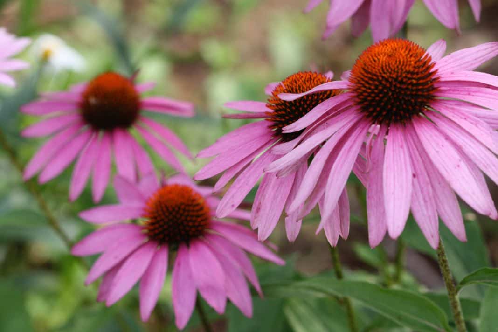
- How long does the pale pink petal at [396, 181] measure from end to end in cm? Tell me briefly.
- Somewhere around 4 centimeters.
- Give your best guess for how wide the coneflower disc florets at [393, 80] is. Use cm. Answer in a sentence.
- My estimate is 3 centimeters.
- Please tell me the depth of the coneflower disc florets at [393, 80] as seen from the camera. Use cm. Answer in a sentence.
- The coneflower disc florets at [393, 80] sit about 33 centimeters away.
